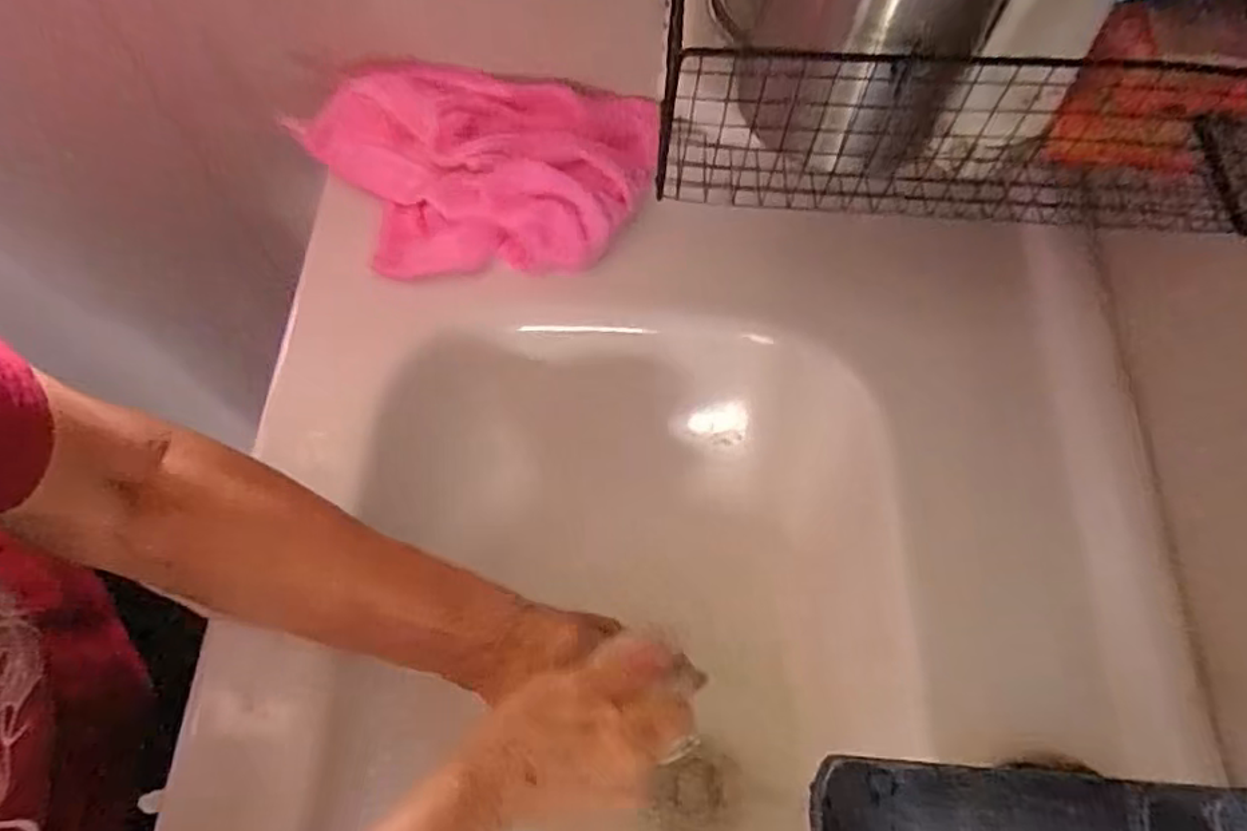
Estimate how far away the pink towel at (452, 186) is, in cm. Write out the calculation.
Edge pixels: (289, 127), (659, 127)
True span ≈ 23.0 cm
Span in the image = 659 − 289 = 370 px
Focal length ≈ 780 px
Depth = focal length × true span / span in the image = 780 × 23.0 / 370 = 48.5 cm
